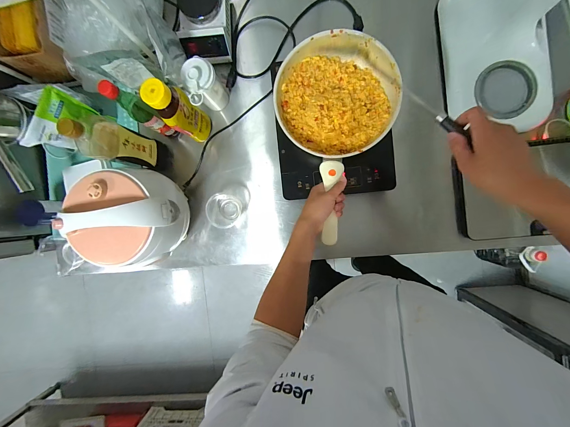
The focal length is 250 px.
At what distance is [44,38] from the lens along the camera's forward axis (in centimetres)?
58.1

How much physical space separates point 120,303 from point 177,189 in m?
1.579

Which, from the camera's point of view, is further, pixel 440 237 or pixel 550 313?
pixel 550 313

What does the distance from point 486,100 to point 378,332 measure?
2.063ft

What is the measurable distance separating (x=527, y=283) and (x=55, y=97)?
6.450ft

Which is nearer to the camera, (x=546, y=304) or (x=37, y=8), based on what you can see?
(x=37, y=8)

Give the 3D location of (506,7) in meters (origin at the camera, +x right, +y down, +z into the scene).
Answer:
(0.459, -0.428, 0.518)

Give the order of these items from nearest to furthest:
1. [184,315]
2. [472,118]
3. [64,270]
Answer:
[472,118] → [64,270] → [184,315]

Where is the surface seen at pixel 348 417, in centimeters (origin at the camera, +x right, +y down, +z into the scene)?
(5.4, 17.3, 21.2)

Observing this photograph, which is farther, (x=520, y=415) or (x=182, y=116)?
(x=182, y=116)

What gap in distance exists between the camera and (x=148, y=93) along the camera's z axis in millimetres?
484

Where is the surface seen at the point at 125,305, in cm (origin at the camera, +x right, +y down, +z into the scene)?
(-111.8, 64.6, 174.9)

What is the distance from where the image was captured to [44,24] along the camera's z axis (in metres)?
0.576

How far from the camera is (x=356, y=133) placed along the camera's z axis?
0.572 m

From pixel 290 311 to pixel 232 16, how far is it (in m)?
0.774

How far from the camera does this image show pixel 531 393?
0.644 ft

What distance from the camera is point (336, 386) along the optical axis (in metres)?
0.248

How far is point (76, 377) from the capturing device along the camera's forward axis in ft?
5.766

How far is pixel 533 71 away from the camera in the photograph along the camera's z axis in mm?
587

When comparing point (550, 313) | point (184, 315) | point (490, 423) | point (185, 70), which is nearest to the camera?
point (490, 423)

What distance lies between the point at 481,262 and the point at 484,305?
0.728 feet

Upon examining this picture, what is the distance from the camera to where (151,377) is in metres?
1.836

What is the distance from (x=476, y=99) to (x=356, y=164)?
12.76 inches
